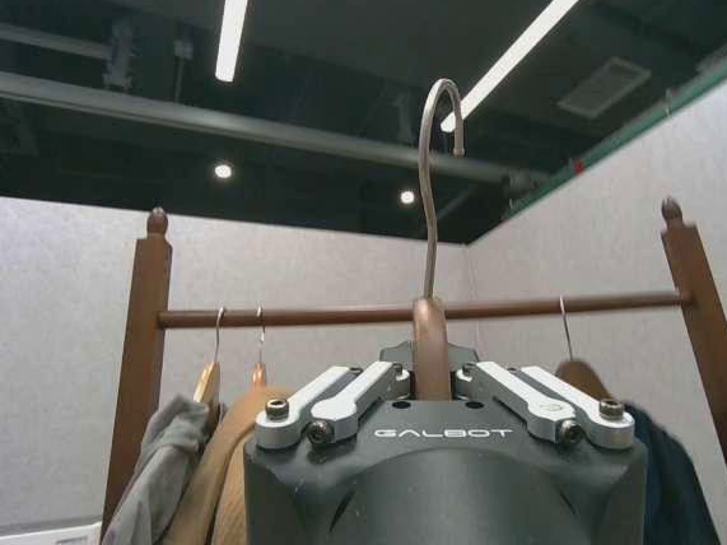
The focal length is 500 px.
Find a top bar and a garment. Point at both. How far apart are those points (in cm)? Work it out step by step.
Top bar: pixel (310, 316), depth: about 64.2 cm
Garment: pixel (173, 437), depth: about 47.5 cm
Difference in the image plane: about 13.7 cm
Depth difference = 64.2 - 47.5 = 16.7 cm
Straight-line distance = sqrt(difference in the image plane^2 + depth difference^2) = sqrt(13.7^2 + 16.7^2) = 21.6 cm
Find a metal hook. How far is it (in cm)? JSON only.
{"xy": [562, 306], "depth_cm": 68.3}
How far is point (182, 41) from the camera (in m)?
3.900
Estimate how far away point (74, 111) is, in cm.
439.1
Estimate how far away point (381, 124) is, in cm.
509.5
